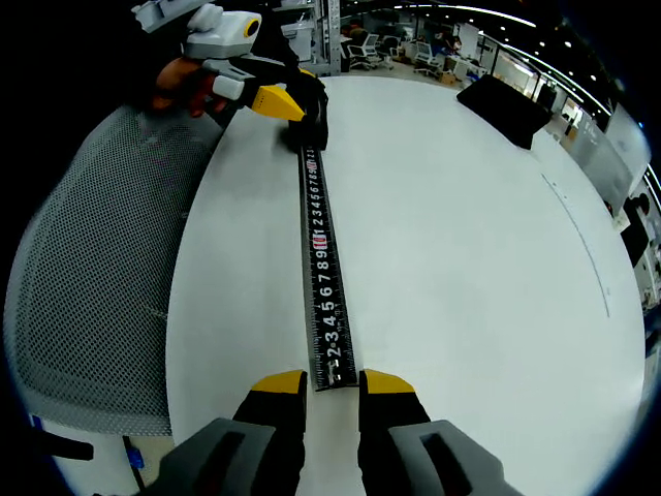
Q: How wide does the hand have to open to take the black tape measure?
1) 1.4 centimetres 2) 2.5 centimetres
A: 2) 2.5 centimetres
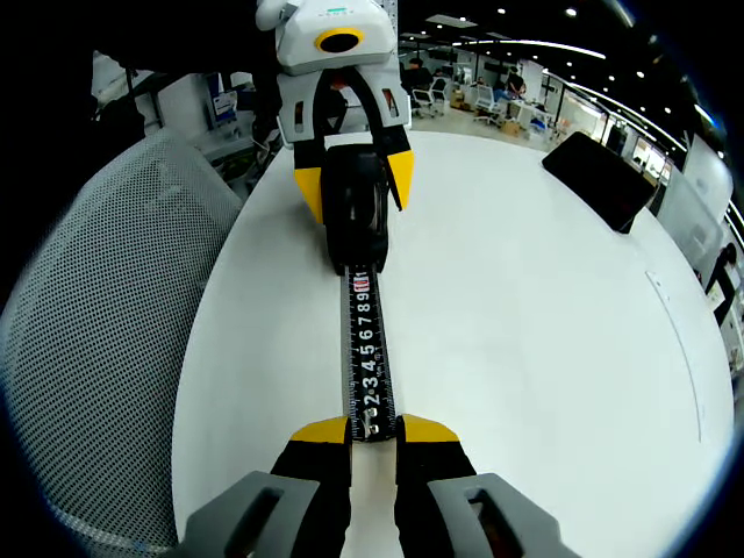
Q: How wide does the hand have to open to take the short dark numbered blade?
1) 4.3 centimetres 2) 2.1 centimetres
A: 2) 2.1 centimetres
